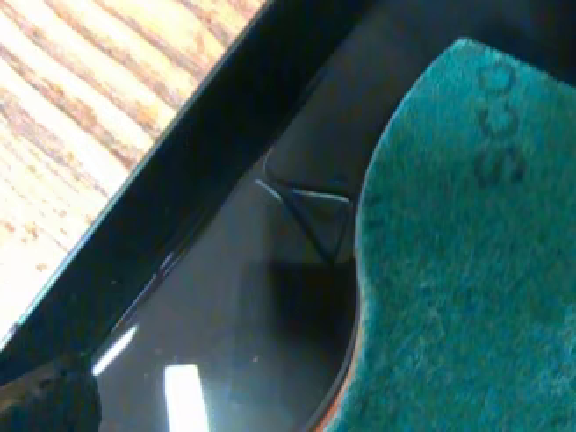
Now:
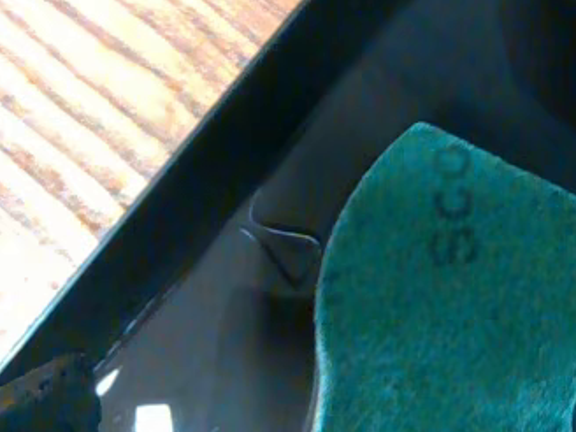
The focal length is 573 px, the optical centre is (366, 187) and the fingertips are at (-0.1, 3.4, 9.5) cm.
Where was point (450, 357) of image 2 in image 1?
[495, 279]
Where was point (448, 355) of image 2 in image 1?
[494, 277]
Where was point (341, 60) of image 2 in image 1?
out of view
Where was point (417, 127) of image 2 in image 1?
[459, 44]
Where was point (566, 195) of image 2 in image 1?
out of view
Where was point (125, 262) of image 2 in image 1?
[150, 205]
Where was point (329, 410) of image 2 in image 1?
[372, 335]
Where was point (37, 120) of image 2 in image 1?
[67, 54]
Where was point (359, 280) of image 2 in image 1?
[401, 202]
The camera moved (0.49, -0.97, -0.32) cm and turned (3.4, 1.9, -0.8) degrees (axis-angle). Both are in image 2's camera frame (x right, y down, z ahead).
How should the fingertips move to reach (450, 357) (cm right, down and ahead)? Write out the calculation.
Match in image 1: (495, 279)
Lens distortion: small
Corrected for the turn = (495, 279) rotated by (-3.4, -1.9, 0.8) degrees = (475, 315)
Disparity in y = 315 - 357 = -42 px
Pixels from centre = 315 - 187 = 128 px
Depth = (focal length · move down - pixels from centre · move ahead) / disparity = (573 · (-0.97) - 128 · (-0.32)) / (-42) = (-555.81 - (-40.96)) / (-42) = -514.85 / (-42) = 12.3 cm
Right of the camera = (x - centre x) · depth / focal length = (450 - 366) · 12.3 / 573 = 1.8 cm
Down from the camera = (y - centre y) · depth / focal length = (357 - 187) · 12.3 / 573 = 3.6 cm
Offset = (right, down, depth) - fingertips = (1.8, 3.6, 12.3) - (-0.1, 3.4, 9.5) = (1.9, 0.2, 2.8) cm
Between the fingers? no
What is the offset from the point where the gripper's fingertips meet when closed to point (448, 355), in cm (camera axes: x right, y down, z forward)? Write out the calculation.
Match in image 1: (494, 277)
Lens distortion: small
Corrected for the turn = (494, 277) rotated by (-3.4, -1.9, 0.8) degrees = (474, 313)
Disparity in y = 313 - 355 = -42 px
Pixels from centre = 313 - 187 = 126 px
Depth = (focal length · move down - pixels from centre · move ahead) / disparity = (573 · (-0.97) - 126 · (-0.32)) / (-42) = (-555.81 - (-40.32)) / (-42) = -515.49 / (-42) = 12.3 cm
Right of the camera = (x - centre x) · depth / focal length = (448 - 366) · 12.3 / 573 = 1.8 cm
Down from the camera = (y - centre y) · depth / focal length = (355 - 187) · 12.3 / 573 = 3.6 cm
Offset = (right, down, depth) - fingertips = (1.8, 3.6, 12.3) - (-0.1, 3.4, 9.5) = (1.9, 0.2, 2.8) cm
Between the fingers? no
